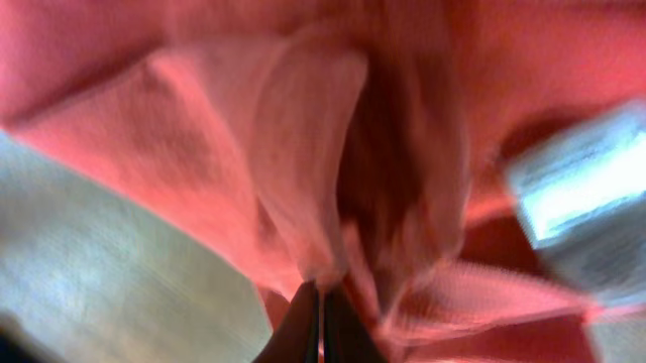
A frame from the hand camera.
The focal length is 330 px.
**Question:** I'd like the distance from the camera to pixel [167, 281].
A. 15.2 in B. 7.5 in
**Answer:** B.

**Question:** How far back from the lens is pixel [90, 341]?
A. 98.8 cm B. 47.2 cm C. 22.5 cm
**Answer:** C.

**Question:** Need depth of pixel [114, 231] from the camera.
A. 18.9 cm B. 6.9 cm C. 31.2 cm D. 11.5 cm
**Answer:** A.

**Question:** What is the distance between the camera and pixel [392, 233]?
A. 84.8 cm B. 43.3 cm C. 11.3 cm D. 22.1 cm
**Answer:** C.

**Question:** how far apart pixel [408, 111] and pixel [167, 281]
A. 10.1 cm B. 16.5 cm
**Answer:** B.

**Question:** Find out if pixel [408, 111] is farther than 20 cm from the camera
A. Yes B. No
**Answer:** B.

